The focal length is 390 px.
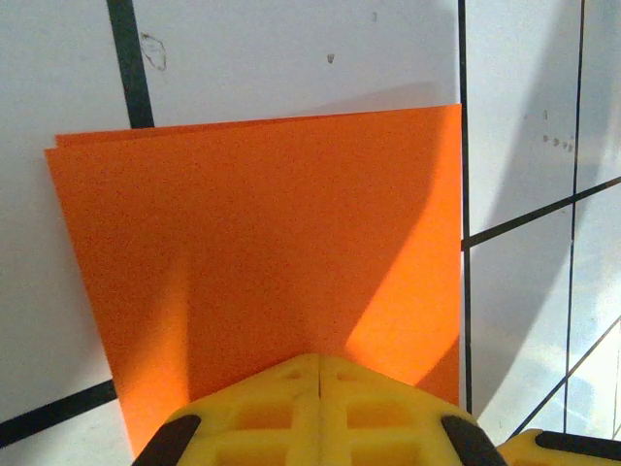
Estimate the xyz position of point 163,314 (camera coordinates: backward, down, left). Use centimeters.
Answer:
(-6.8, 1.4, 2.6)

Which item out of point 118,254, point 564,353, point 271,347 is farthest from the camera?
point 564,353

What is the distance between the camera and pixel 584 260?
209 mm

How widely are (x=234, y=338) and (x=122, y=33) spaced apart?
0.058 m

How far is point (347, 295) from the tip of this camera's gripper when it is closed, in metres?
0.021

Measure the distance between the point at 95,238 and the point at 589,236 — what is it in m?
0.242

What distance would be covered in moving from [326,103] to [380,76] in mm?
20

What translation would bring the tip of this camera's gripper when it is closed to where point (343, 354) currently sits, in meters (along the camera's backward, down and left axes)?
(-0.005, -0.003, -0.007)

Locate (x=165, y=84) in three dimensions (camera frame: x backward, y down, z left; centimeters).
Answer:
(-6.6, -2.6, 2.5)

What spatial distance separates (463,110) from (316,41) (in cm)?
6.1

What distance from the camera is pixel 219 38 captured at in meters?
0.071

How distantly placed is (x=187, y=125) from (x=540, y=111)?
15.0 cm

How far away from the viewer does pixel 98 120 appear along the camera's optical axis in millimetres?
61

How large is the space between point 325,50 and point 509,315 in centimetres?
13.1

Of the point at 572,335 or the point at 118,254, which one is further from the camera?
the point at 572,335

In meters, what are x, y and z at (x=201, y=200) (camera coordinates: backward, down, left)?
(-0.070, -0.006, 0.020)

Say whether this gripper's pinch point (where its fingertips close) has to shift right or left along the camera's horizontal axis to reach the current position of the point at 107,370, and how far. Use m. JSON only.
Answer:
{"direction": "left", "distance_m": 0.036}

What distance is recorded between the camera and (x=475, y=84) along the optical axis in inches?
4.94

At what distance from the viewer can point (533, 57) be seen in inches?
5.82

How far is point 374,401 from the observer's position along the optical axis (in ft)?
0.235

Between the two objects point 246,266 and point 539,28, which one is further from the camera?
point 539,28

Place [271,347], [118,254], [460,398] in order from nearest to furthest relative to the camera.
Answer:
[118,254] → [271,347] → [460,398]

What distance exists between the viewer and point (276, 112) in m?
0.080

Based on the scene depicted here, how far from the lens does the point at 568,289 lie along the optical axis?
19.8cm

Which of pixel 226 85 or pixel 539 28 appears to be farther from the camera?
pixel 539 28

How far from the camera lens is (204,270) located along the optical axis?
0.236 ft

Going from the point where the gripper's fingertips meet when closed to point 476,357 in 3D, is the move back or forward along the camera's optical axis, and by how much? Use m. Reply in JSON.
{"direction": "forward", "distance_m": 0.052}
